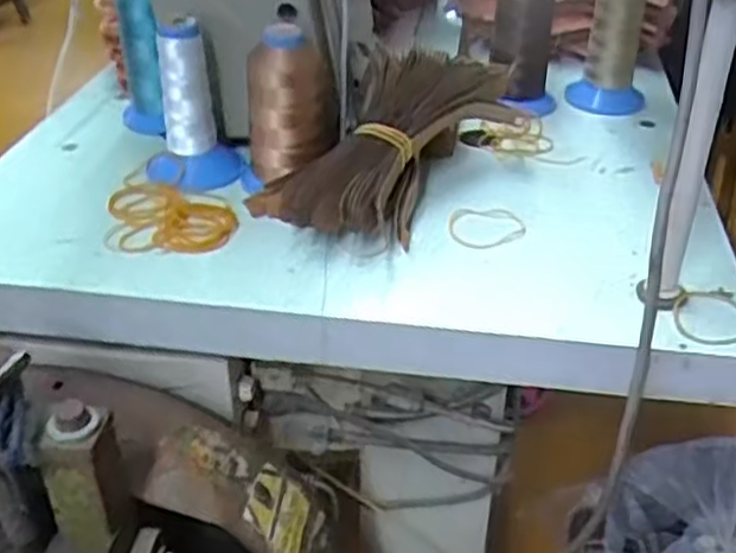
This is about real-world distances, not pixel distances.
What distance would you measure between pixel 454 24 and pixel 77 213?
44.0cm

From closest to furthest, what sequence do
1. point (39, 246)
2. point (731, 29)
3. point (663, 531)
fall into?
point (731, 29)
point (39, 246)
point (663, 531)

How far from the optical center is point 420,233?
1.813ft

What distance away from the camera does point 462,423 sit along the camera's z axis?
63.9cm

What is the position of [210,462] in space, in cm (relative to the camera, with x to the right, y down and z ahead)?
(-9.2, 10.8, 48.7)

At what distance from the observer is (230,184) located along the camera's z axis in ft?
1.952

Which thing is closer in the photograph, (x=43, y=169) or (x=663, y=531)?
(x=43, y=169)

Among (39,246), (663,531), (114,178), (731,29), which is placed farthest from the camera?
(663,531)

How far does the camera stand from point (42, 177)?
606 mm

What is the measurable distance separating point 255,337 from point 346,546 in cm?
34.2

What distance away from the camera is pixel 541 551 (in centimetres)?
111.3

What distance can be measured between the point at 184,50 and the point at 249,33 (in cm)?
6.4

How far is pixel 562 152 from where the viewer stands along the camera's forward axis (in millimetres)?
664

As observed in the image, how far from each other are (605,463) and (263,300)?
30.98 inches

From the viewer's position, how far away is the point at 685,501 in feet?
3.484

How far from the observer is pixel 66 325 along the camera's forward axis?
0.523 metres

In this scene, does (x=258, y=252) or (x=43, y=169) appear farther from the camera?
(x=43, y=169)

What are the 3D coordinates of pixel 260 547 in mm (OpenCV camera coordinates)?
(-62, 156, 480)

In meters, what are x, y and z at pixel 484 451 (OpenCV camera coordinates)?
(0.093, 0.140, 0.664)

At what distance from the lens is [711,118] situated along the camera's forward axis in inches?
16.84

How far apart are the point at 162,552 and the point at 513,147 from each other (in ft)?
1.309

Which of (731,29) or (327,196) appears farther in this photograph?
(327,196)

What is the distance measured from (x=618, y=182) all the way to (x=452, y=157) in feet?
0.425
